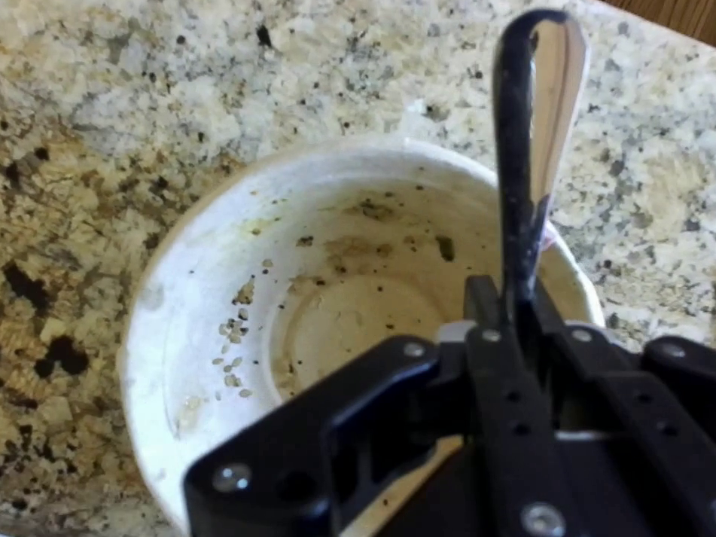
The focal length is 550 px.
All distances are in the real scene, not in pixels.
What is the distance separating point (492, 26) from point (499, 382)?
0.763 ft

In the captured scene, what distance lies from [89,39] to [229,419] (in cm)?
20.3

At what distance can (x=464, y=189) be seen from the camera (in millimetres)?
230

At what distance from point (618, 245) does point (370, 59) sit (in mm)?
163

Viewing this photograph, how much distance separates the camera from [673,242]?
0.927 feet

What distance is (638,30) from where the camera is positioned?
27.3 centimetres

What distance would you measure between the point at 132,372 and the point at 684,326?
0.28m

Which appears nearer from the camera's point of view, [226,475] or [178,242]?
[226,475]

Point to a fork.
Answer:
(528, 126)

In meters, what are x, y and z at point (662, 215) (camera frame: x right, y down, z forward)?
(0.163, -0.028, 0.281)

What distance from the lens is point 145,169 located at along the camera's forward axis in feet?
0.97

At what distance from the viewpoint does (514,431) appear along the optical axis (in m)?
0.09

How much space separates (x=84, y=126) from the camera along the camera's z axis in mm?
295

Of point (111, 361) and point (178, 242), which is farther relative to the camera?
point (111, 361)

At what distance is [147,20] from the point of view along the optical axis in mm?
287

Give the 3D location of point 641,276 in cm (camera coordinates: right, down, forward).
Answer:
(15.3, 0.4, 28.5)

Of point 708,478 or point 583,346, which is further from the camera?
point 583,346

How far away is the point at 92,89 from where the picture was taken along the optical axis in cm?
29.3
